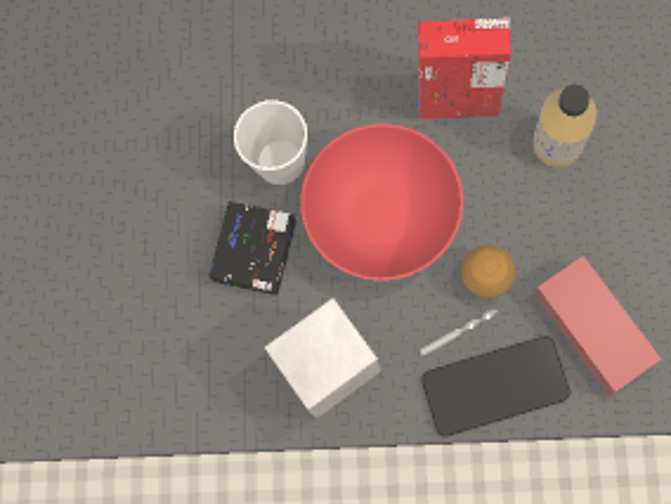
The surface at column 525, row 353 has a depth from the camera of 1143 millimeters.
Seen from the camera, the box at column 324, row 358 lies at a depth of 1069 millimeters.
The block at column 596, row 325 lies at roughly 1116 millimeters from the camera.
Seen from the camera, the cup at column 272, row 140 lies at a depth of 1222 millimeters.
